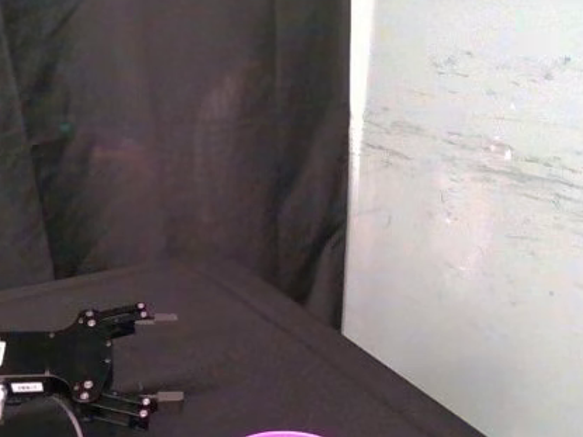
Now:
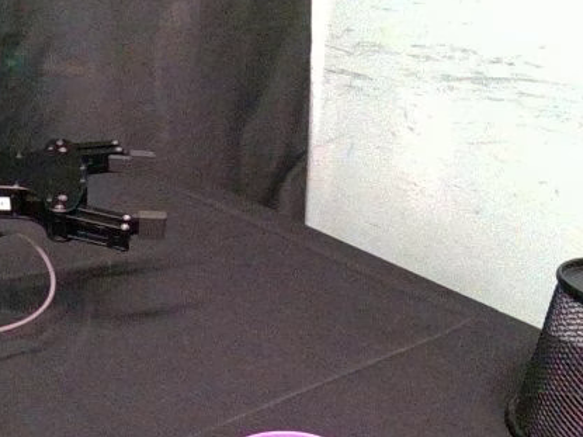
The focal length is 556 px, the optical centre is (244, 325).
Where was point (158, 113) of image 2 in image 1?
[197, 199]
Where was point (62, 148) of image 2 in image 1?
[91, 320]
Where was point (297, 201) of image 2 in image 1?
[336, 266]
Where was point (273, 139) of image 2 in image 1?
[311, 213]
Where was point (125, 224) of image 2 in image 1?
[144, 410]
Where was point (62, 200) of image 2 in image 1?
[87, 387]
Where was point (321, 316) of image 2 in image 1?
out of view
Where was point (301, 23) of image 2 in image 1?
[339, 101]
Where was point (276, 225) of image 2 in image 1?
[307, 332]
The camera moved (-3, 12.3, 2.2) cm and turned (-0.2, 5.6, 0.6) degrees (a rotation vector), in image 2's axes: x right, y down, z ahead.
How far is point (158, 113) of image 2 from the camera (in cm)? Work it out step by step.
In image 1: (197, 199)
Lens distortion: small
Without the rotation = (197, 199) rotated by (0.2, -5.6, -0.6) degrees = (140, 196)
Parallax in y = 196 − 113 = 83 px
Pixels from centre = 196 − 325 = -129 px
Depth = (focal length × move down − pixels from centre × move ahead) ÷ parallax = (556 × 12.3 − (-129) × 2.2) ÷ 83 = (6838.8 − (-283.8)) ÷ 83 = 7122.6 ÷ 83 = 85.8 cm
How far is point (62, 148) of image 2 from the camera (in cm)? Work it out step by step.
In image 1: (91, 320)
Lens distortion: small
Without the rotation = (91, 320) rotated by (0.2, -5.6, -0.6) degrees = (31, 320)
Parallax in y = 320 − 148 = 172 px
Pixels from centre = 320 − 325 = -5 px
Depth = (focal length × move down − pixels from centre × move ahead) ÷ parallax = (556 × 12.3 − (-5) × 2.2) ÷ 172 = (6838.8 − (-11)) ÷ 172 = 6849.8 ÷ 172 = 39.8 cm
